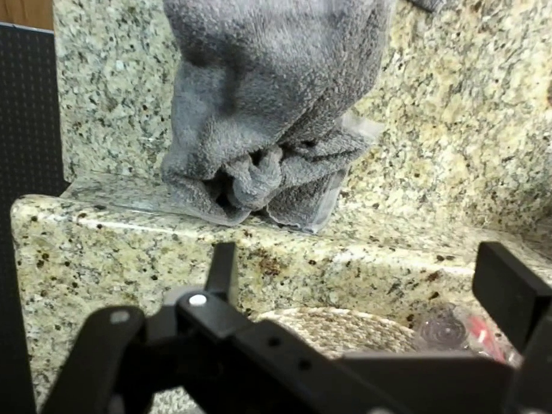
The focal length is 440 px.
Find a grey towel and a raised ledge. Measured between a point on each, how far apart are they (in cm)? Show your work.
Grey towel: at (274, 90), depth ≈ 30.6 cm
Raised ledge: at (142, 251), depth ≈ 41.2 cm
Difference in the image plane ≈ 17.4 cm
Depth difference = 41.2 - 30.6 = 10.6 cm
Straight-line distance = sqrt(difference in the image plane^2 + depth difference^2) = sqrt(17.4^2 + 10.6^2) = 20.4 cm
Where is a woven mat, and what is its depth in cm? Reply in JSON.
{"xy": [337, 326], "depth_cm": 45.4}
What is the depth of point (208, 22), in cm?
28.4
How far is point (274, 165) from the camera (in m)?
0.37
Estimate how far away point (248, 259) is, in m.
0.42
